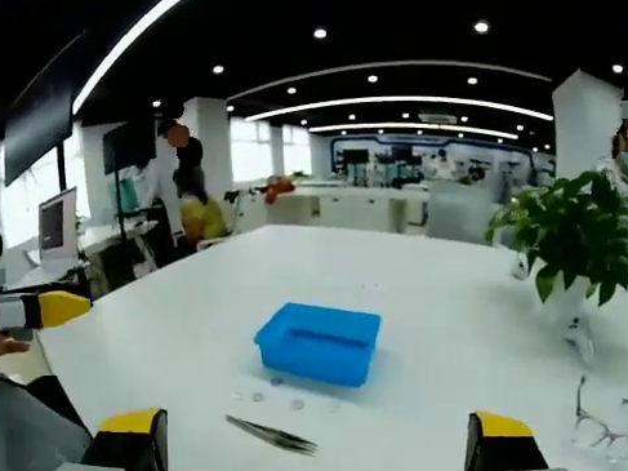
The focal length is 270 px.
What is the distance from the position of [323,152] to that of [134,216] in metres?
4.72

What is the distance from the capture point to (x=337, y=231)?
1203mm

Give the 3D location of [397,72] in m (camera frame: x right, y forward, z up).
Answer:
(1.253, 3.544, 2.574)

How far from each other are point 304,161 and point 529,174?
4597 mm

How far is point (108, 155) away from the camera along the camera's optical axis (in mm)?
1534

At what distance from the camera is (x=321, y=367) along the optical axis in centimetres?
32.6

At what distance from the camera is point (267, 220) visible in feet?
11.05

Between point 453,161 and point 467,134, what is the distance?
29.98 inches

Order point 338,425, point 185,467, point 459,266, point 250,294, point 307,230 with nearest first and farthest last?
1. point 185,467
2. point 338,425
3. point 250,294
4. point 459,266
5. point 307,230

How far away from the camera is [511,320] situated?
432mm

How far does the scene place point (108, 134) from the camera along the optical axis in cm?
148.4

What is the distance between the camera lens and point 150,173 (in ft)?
7.55

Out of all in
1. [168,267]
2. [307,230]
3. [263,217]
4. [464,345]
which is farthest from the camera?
[263,217]

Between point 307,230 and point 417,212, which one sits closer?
point 307,230

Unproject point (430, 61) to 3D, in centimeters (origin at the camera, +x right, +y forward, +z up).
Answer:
(146.5, 280.3, 235.5)

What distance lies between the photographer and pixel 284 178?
142.65 inches

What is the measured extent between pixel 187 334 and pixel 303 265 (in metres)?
0.41

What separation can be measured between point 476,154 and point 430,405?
5.64 metres

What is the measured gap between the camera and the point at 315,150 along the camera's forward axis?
5.75m

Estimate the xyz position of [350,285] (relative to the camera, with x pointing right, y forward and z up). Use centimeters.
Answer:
(8.6, 63.7, -11.9)

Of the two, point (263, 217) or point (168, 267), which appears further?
point (263, 217)

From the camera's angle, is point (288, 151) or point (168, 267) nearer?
point (168, 267)

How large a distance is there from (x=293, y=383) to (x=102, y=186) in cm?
464.4
